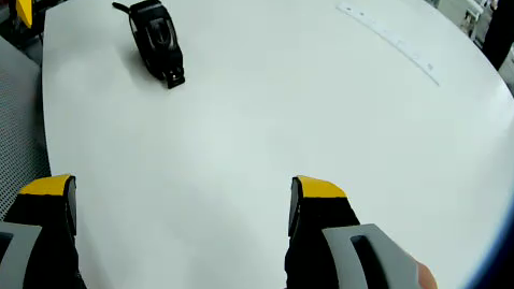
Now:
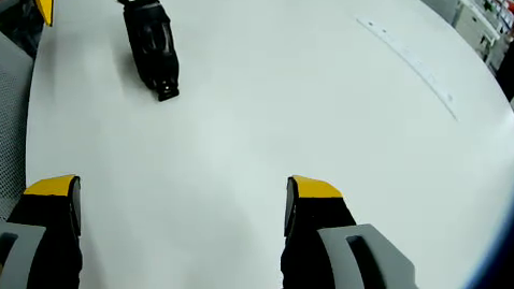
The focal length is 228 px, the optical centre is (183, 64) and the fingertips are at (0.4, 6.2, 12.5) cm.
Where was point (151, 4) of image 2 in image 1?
[153, 5]
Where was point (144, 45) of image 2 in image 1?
[153, 40]
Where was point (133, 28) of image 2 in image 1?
[140, 27]
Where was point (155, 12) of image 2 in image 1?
[159, 11]
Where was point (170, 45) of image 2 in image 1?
[174, 39]
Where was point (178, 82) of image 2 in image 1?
[183, 71]
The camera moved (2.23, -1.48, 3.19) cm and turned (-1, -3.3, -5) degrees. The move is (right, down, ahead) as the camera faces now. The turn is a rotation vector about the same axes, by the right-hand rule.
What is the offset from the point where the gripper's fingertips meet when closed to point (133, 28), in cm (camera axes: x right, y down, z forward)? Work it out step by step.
Same point in image 1: (140, 27)
Lens distortion: small
With the camera's turn undone = (140, 27) rotated by (1, 3.3, 5) degrees = (157, 20)
Parallax in x = 157 - 133 = 24 px
Pixels from centre = 157 - 183 = -26 px
Depth = (focal length * move right - pixels from centre * move ahead) / parallax = (228 * 2.23 - (-26) * 3.19) / 24 = (508.44 - (-82.94)) / 24 = 591.38 / 24 = 24.6 cm
Right of the camera ≈ -5.5 cm
Down from the camera ≈ -4.0 cm
Offset = (right, down, depth) - fingertips = (-5.5, -4.0, 24.6) - (0.4, 6.2, 12.5) = (-5.9, -10.2, 12.1) cm
Between the fingers? no
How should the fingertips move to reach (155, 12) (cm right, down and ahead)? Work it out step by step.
Same point in image 1: (159, 11)
Lens distortion: small
With the camera's turn undone = (159, 11) rotated by (1, 3.3, 5) degrees = (177, 6)
Parallax in x = 177 - 155 = 22 px
Pixels from centre = 177 - 183 = -6 px
Depth = (focal length * move right - pixels from centre * move ahead) / parallax = (228 * 2.23 - (-6) * 3.19) / 22 = (508.44 - (-19.14)) / 22 = 527.58 / 22 = 24.0 cm
Right of the camera ≈ -3.1 cm
Down from the camera ≈ -5.7 cm
Offset = (right, down, depth) - fingertips = (-3.1, -5.7, 24.0) - (0.4, 6.2, 12.5) = (-3.5, -11.9, 11.5) cm
Between the fingers? no
